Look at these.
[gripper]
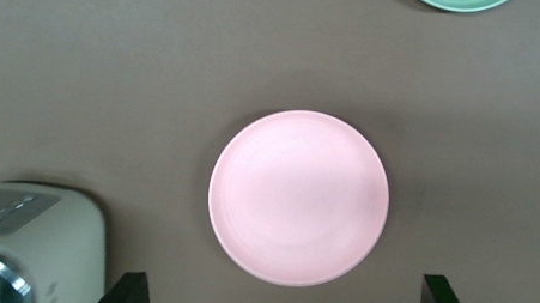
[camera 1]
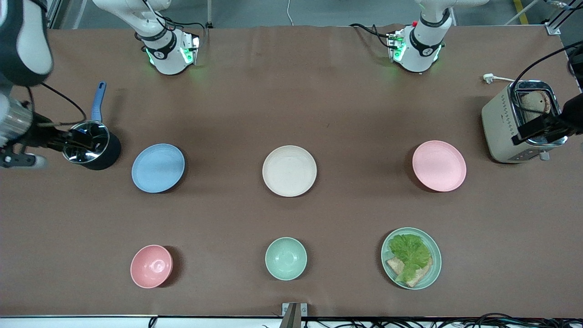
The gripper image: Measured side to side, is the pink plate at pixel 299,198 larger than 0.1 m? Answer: yes
